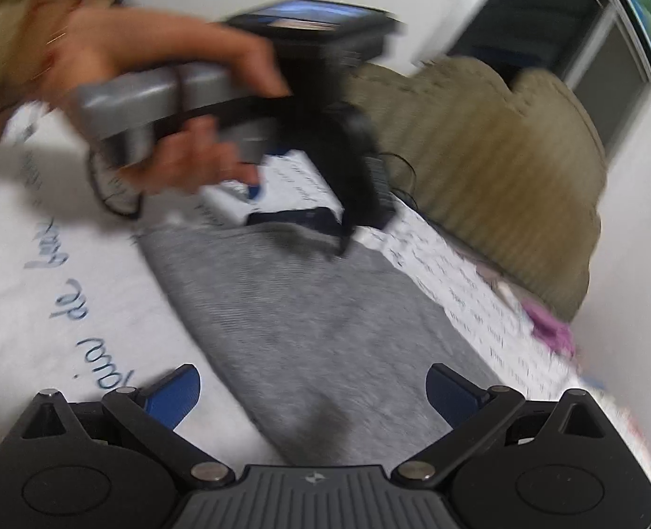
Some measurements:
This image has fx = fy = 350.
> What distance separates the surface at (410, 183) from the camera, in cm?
108.2 cm
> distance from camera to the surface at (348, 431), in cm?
16.9 cm
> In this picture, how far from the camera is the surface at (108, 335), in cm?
12.7 cm
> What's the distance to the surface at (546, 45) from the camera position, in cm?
100.8 cm
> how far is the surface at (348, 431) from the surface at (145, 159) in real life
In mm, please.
173 mm
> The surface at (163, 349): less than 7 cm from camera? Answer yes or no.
No
